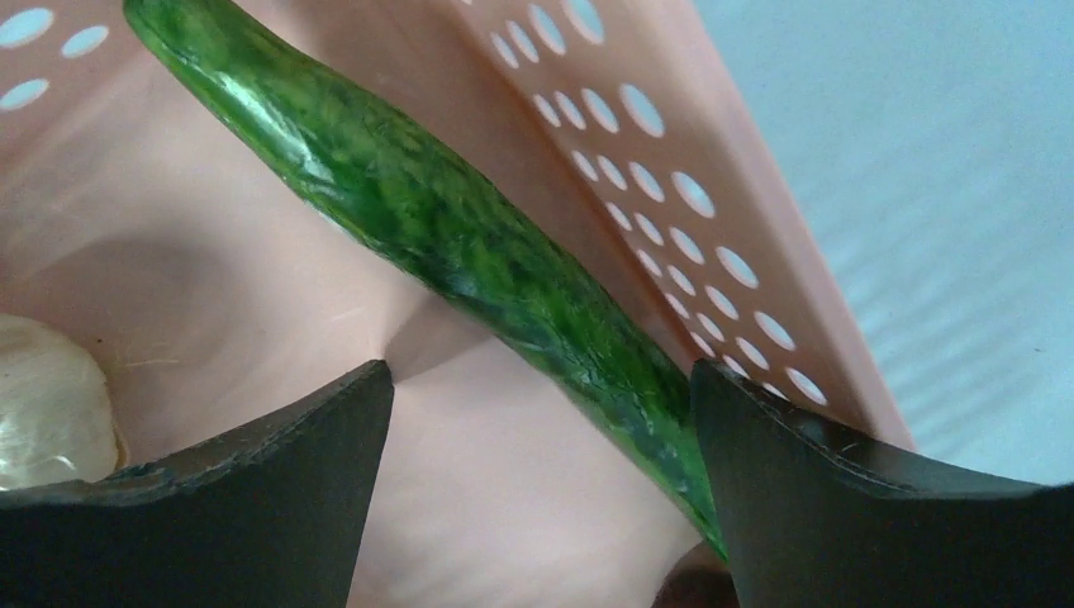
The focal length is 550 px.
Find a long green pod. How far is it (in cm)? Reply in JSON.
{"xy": [432, 215], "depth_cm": 10.2}
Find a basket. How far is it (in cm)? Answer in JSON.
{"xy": [660, 152], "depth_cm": 8.7}
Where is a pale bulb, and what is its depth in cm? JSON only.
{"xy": [44, 399], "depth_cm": 10.5}
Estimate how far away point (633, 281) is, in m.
0.159
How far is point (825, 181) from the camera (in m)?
0.164
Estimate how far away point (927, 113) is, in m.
0.164
